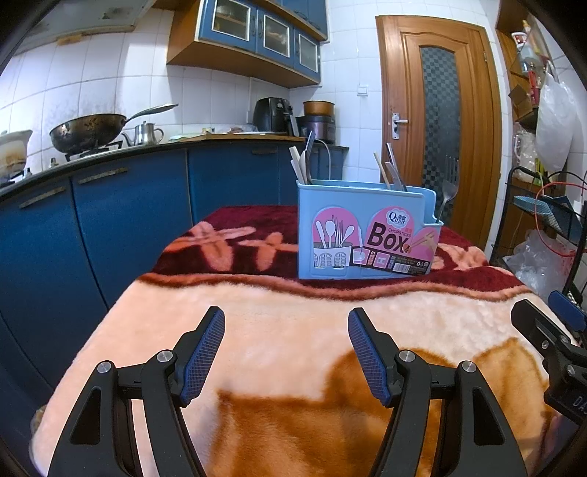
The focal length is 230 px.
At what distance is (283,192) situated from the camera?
1.085 m

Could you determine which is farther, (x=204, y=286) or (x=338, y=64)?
(x=338, y=64)

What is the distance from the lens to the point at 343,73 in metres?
1.274

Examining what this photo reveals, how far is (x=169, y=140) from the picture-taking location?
93.3cm

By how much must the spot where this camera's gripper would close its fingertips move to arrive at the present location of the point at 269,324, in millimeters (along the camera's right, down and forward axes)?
(-16, 29, 58)

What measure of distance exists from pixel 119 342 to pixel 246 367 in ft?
0.404

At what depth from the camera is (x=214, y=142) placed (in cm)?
68.8

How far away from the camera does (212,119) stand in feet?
3.731

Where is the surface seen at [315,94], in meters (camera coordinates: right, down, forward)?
(0.212, -1.244, 1.477)

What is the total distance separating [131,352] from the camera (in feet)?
0.473

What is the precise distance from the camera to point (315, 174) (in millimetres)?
1279

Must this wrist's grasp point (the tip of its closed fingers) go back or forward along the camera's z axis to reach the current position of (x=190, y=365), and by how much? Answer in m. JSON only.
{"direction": "back", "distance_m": 0.061}

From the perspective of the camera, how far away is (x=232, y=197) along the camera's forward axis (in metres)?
0.837

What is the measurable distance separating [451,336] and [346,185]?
0.217 meters

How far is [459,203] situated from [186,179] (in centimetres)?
153.1

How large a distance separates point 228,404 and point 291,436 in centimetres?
4.6

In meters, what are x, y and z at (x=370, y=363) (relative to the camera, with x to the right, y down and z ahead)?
(0.033, 0.045, 0.080)

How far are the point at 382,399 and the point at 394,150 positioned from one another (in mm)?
1526

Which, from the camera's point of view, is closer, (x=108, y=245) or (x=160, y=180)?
(x=108, y=245)

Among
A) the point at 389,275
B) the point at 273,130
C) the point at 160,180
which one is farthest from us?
the point at 273,130

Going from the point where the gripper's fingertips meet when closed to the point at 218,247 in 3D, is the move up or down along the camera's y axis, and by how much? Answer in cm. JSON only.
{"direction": "up", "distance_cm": 4.1}

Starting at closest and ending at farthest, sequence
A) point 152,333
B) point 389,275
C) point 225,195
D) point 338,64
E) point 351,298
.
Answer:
point 152,333 → point 351,298 → point 389,275 → point 225,195 → point 338,64

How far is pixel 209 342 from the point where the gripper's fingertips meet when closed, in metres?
0.053

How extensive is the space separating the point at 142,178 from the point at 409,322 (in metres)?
0.693

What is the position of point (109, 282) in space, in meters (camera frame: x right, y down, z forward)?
(-0.527, 0.094, 0.511)

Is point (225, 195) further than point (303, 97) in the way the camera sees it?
No

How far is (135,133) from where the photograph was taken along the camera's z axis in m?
0.772
